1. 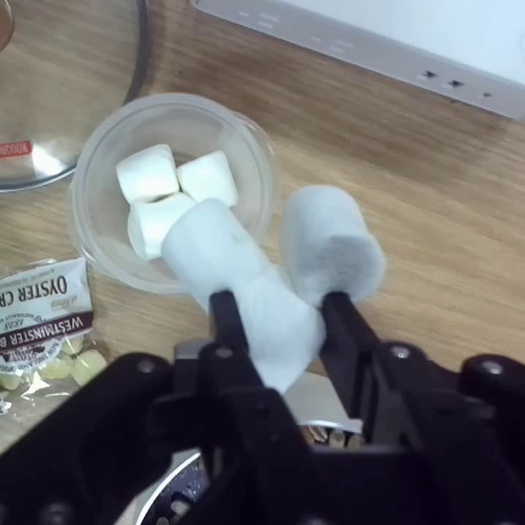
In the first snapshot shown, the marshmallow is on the left.
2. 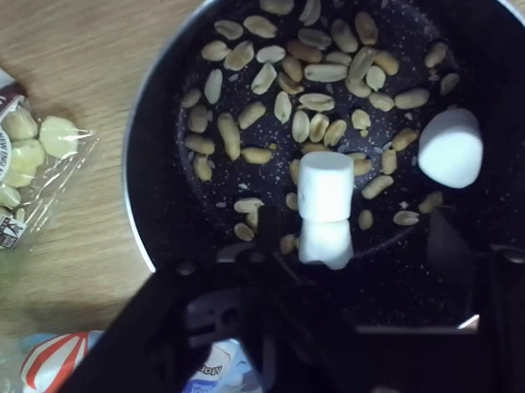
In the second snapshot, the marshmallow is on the right.
